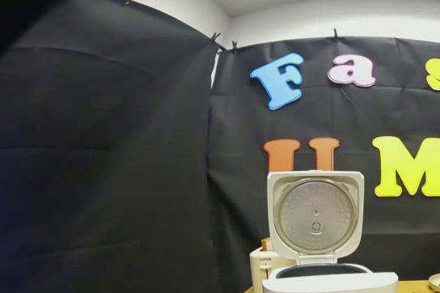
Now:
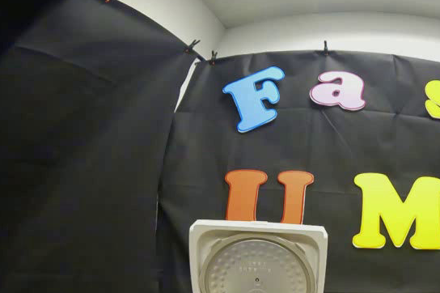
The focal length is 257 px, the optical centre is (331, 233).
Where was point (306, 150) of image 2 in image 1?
[329, 120]
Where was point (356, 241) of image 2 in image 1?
[377, 191]
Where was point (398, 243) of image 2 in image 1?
[412, 191]
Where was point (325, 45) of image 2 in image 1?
[335, 32]
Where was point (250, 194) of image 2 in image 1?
[287, 158]
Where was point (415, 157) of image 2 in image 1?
[421, 123]
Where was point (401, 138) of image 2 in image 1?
[408, 108]
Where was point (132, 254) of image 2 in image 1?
[187, 217]
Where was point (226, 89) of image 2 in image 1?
[253, 74]
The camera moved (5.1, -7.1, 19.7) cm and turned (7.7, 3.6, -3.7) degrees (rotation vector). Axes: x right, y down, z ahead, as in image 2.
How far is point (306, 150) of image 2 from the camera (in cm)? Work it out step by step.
Same point in image 1: (329, 120)
Lens distortion: too large to triangulate
Depth by eye ≈ 86.9 cm
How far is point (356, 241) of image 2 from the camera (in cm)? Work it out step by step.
Same point in image 1: (377, 191)
Lens distortion: too large to triangulate
Depth by eye ≈ 85.6 cm
